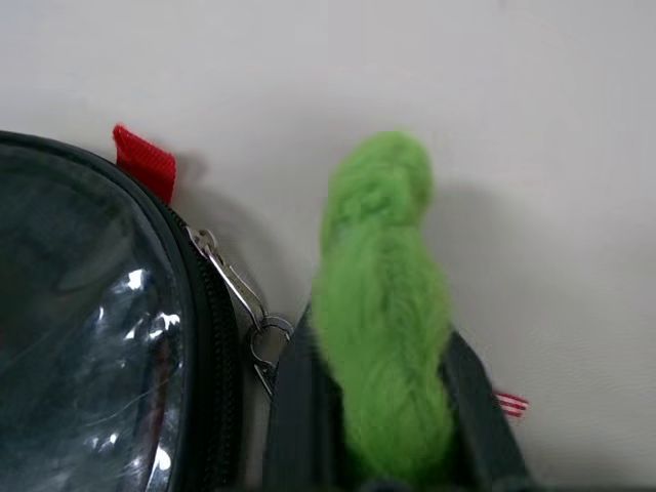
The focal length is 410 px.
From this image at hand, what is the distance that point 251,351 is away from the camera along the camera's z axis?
100 millimetres

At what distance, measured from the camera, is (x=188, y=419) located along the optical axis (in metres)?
0.082

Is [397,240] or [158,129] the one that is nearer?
[397,240]

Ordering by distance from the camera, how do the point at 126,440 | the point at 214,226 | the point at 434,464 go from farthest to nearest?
the point at 214,226
the point at 126,440
the point at 434,464

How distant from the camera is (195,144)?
0.445 feet

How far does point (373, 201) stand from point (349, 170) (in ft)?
0.042

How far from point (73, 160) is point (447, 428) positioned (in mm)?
117

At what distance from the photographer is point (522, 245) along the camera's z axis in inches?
4.06

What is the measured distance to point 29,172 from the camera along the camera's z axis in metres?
0.116

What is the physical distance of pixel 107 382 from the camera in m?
0.092

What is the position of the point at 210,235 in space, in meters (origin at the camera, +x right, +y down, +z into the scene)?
(-0.033, -0.003, 0.120)

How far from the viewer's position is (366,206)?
67 mm

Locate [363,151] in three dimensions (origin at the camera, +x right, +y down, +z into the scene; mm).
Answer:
(8, -19, 83)

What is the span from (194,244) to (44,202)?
0.161 feet

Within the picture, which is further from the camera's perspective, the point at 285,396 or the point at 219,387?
the point at 219,387

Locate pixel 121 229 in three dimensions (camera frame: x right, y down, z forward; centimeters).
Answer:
(-5.2, -0.4, 10.3)

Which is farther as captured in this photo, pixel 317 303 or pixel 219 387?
pixel 219 387

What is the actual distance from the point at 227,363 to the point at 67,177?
0.071 metres

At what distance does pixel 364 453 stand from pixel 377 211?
0.037 m

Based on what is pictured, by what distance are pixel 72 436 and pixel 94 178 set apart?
0.213ft

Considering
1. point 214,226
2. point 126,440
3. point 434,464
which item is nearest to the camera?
point 434,464

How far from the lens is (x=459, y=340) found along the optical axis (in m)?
0.071

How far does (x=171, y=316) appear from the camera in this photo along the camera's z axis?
9.1 centimetres
